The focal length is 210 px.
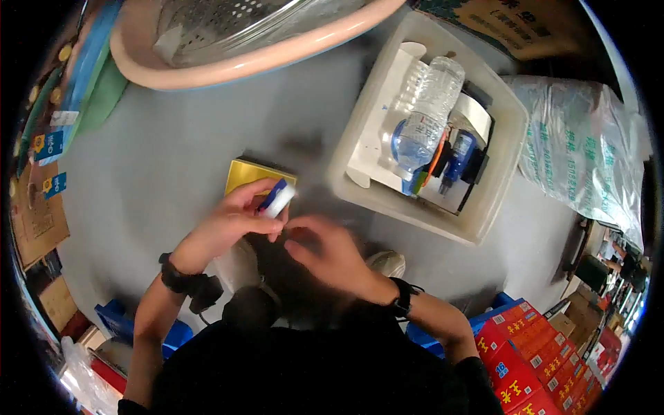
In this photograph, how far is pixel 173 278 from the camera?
0.701ft

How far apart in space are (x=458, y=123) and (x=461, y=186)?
14.9cm

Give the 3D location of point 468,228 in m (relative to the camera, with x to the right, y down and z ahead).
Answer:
(0.252, 0.038, 0.343)

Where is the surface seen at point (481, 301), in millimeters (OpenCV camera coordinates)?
(625, 397, 682)

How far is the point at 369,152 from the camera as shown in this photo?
0.333 meters

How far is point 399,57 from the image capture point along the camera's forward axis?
0.944 feet

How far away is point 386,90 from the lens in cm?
30.5

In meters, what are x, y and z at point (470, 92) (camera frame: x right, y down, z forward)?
(0.252, -0.215, 0.291)

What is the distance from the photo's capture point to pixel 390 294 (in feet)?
0.875

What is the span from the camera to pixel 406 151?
30.3 centimetres

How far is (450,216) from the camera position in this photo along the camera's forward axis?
0.361 metres

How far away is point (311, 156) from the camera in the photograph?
0.431 meters

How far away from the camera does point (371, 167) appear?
13.39 inches

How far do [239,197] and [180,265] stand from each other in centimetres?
12.3
